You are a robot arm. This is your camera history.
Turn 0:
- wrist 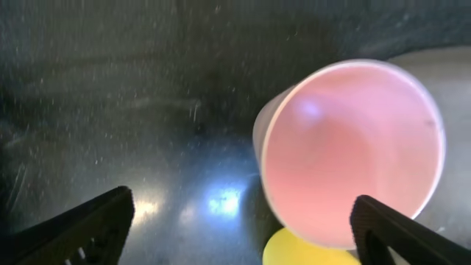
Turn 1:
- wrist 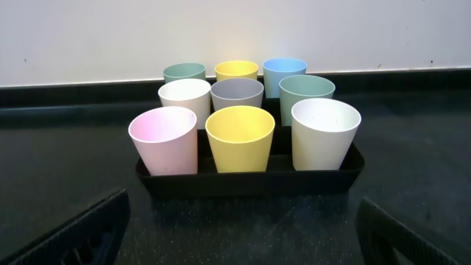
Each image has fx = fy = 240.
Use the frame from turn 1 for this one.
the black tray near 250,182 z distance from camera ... 26.5 centimeters
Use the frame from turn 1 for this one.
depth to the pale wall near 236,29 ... 43.5 centimeters
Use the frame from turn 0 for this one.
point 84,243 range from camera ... 7.1 centimeters
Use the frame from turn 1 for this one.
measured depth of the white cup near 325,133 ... 23.9 centimeters
